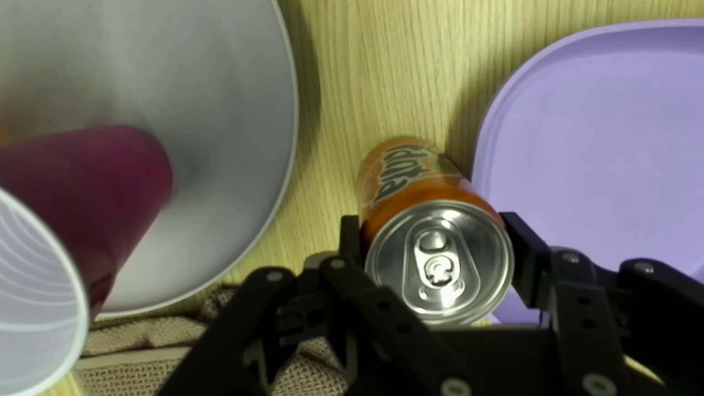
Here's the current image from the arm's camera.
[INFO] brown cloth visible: True.
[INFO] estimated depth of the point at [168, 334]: 25.8 cm.
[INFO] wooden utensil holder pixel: Wooden utensil holder not visible.
